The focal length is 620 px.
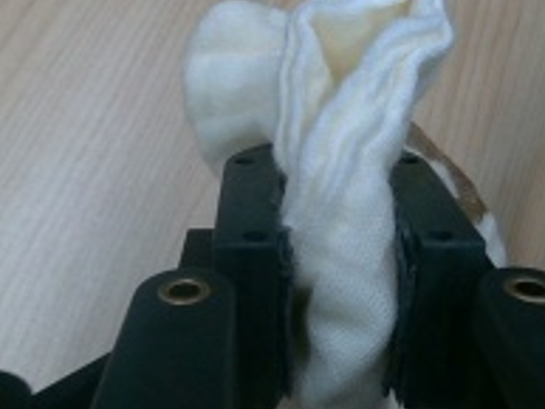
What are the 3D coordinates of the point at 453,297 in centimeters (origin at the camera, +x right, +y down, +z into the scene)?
(2.4, 1.3, 8.2)

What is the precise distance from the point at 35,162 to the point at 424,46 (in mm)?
146

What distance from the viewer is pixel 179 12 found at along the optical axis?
0.758 feet

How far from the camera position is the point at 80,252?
0.19 meters

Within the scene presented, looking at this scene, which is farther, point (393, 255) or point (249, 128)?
point (249, 128)

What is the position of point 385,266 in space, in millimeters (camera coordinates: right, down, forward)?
(16, 9, 89)

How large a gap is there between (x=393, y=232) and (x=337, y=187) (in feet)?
0.04

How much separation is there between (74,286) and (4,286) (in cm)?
2.1

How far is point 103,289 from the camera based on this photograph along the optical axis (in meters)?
0.19

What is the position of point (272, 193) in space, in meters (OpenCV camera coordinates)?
(0.000, -0.002, 0.096)

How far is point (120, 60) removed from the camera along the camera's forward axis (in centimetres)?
22.1

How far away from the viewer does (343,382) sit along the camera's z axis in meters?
0.09

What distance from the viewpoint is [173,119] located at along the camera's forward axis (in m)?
0.21

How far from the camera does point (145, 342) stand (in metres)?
0.07

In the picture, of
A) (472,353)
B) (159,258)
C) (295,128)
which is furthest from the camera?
(159,258)

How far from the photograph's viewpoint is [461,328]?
83 millimetres

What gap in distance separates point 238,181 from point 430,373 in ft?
0.14

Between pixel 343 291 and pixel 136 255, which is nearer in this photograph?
pixel 343 291

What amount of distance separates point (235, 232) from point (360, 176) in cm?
2.2

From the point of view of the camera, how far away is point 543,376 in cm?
6.0

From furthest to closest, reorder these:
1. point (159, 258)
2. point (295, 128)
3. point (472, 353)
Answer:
point (159, 258) > point (295, 128) > point (472, 353)

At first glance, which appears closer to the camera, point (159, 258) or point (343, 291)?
point (343, 291)
